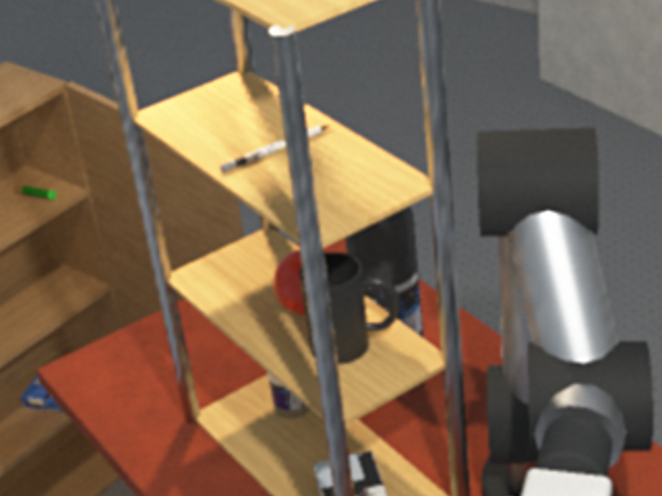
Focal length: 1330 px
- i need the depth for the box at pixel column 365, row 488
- I'd say 1.54 metres.
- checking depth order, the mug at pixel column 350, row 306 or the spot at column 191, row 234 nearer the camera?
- The mug at pixel column 350, row 306, it seems.
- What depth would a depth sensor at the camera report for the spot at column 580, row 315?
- It's roughly 1.29 metres from the lens.
